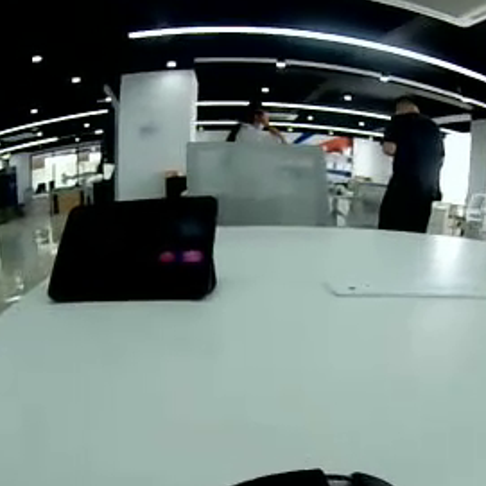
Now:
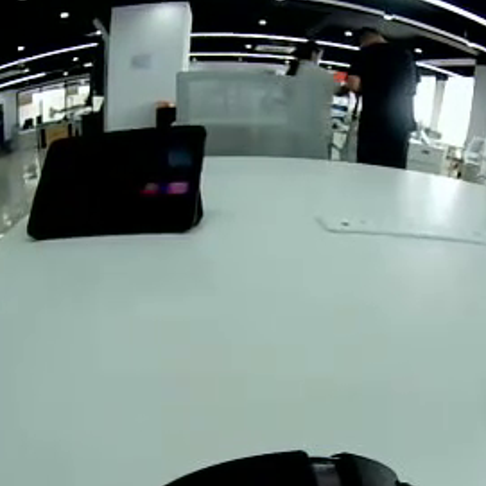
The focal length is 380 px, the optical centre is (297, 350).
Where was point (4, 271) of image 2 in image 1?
[23, 329]
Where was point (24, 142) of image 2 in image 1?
[36, 206]
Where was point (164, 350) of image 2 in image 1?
[182, 407]
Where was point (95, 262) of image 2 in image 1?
[114, 325]
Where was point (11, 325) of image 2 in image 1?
[33, 380]
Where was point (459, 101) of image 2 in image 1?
[458, 158]
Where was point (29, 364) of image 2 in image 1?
[52, 416]
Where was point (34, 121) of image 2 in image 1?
[47, 185]
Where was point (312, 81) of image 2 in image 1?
[316, 150]
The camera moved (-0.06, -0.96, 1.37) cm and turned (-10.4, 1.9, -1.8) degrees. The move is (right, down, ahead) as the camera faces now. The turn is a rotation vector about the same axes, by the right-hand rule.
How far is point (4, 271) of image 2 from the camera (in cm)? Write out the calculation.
In image 1: (23, 329)
Lens distortion: too large to triangulate
Estimated depth ~ 31.9 cm
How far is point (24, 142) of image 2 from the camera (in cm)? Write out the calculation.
In image 1: (36, 206)
Lens distortion: too large to triangulate
Estimated depth ~ 361.0 cm
